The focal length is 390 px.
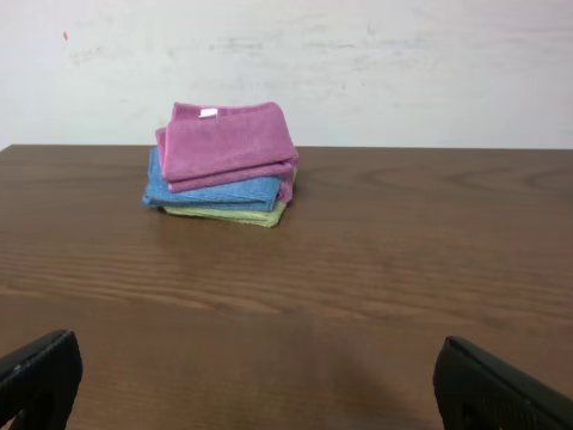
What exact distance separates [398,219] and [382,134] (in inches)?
9.10

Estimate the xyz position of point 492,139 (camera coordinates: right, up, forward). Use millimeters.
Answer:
(314, 117, 621)

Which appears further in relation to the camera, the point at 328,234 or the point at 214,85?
the point at 214,85

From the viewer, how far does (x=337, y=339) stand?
0.302 meters

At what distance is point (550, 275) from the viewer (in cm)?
36.4

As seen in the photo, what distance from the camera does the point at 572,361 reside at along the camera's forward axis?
28.8 cm

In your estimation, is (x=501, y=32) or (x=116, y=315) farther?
(x=501, y=32)

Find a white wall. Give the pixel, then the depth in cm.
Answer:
(349, 60), 57.9 cm

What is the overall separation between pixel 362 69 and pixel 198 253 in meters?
0.376

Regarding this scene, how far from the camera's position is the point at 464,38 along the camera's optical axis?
554 mm

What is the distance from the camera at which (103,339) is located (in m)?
0.301

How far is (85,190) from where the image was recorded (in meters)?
0.514

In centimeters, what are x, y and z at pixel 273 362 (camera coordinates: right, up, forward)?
(-1.0, -10.9, 28.5)

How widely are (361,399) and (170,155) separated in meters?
0.290

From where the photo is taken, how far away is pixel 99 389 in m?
0.264

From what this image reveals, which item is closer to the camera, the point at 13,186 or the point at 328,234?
the point at 328,234

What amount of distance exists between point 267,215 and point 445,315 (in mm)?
197

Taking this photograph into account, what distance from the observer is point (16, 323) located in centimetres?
31.5
